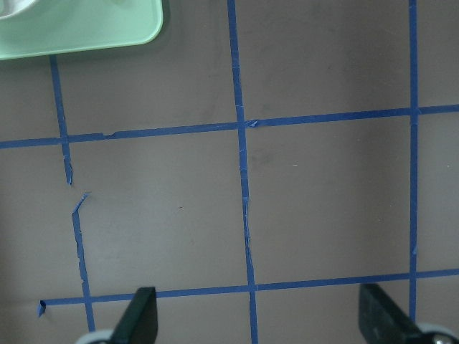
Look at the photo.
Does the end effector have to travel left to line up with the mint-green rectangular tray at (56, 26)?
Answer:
Yes
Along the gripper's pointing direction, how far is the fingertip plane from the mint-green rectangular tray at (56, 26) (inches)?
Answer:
11.6 inches
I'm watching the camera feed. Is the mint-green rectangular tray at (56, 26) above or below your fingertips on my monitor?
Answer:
Above
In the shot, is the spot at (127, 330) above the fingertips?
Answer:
No
